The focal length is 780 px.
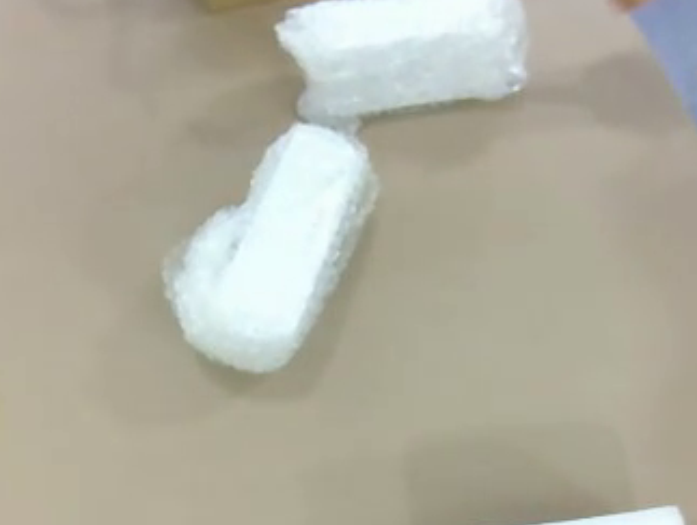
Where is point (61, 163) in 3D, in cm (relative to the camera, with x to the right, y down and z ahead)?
(-21.5, -7.8, 56.8)

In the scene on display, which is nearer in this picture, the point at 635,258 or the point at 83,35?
the point at 635,258

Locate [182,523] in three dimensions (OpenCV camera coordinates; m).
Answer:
(-0.097, 0.151, 0.436)

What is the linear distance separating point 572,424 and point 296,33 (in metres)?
0.312

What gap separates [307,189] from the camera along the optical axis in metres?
0.456

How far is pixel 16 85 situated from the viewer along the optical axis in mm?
610

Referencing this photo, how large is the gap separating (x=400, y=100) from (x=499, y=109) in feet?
0.267

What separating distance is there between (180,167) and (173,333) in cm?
13.4

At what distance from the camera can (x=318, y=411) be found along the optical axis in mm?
473

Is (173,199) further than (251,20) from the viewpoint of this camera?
No

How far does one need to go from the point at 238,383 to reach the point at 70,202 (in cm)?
19.2

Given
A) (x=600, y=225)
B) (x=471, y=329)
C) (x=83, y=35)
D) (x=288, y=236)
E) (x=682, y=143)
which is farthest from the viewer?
(x=83, y=35)

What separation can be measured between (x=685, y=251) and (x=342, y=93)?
271 mm

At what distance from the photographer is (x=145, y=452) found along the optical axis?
0.457m

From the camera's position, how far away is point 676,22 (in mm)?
2018

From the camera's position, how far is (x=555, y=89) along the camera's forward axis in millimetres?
611

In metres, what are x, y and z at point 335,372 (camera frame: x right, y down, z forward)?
(-0.008, 0.068, 0.486)

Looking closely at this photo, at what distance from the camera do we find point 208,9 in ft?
2.138

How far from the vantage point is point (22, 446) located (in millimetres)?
457

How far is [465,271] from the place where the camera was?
1.719 feet

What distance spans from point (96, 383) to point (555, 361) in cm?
29.4

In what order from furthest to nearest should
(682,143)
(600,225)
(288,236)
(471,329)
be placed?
(682,143)
(600,225)
(471,329)
(288,236)
